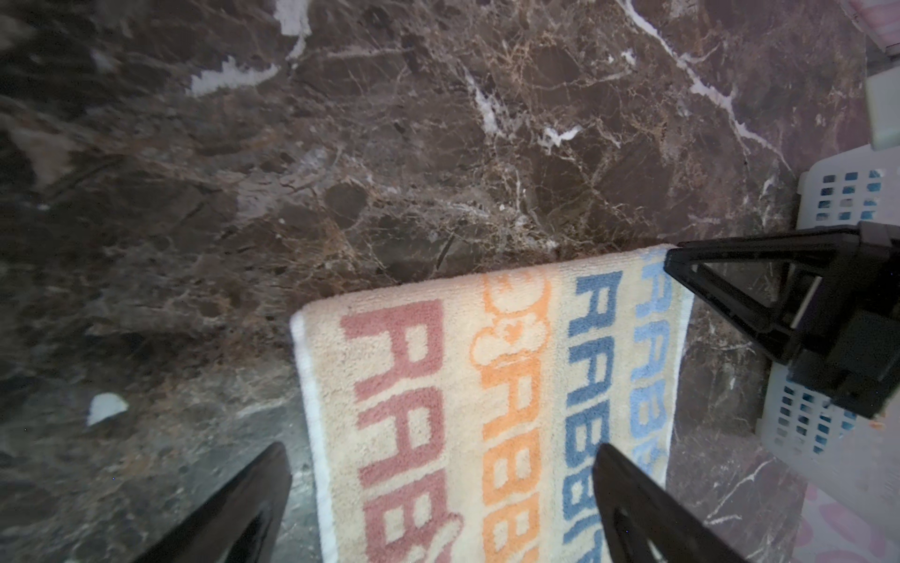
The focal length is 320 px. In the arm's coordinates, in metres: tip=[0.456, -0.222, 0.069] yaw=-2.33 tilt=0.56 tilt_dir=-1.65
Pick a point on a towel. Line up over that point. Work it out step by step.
Towel: pixel (470, 382)
Going straight down, the gripper lands at: (386, 395)
Offset right in the picture ≈ 0.042 m
Offset up in the picture ≈ -0.003 m
Picture right, in the arm's axes = (cos(yaw), sin(yaw)) = (cos(-2.33), sin(-2.33)) = (-0.688, -0.725)
Picture up, in the arm's axes = (-sin(yaw), cos(yaw)) = (0.725, -0.688)
Move = offset right × picture right + offset up × picture up = 0.042 × (-0.688, -0.725) + (-0.003) × (0.725, -0.688) = (-0.031, -0.028) m
Target = tip + move = (0.456, -0.222) + (-0.031, -0.028) = (0.425, -0.250) m
Distance to move = √((-0.031)² + (-0.028)²) = 0.042 m
Lined up to begin with (within 0.02 m)? 0.042 ≥ 0.02, so no
